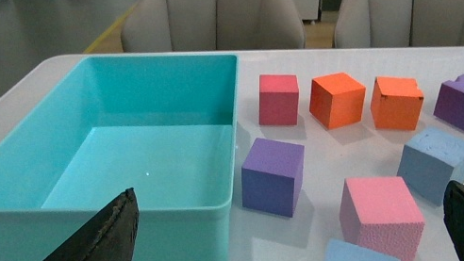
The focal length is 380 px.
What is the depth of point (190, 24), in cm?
104.2
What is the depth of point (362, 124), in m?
0.587
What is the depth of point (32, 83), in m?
0.738
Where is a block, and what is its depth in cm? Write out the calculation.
Pixel: (272, 167)
Edges: (266, 211), (277, 141)
Size in the image = √((277 − 266)² + (211 − 141)²) = 71 px
True size ≈ 8.0 cm
Depth = focal length × true size / size in the image = 380 × 8.0 / 71 = 42.8 cm
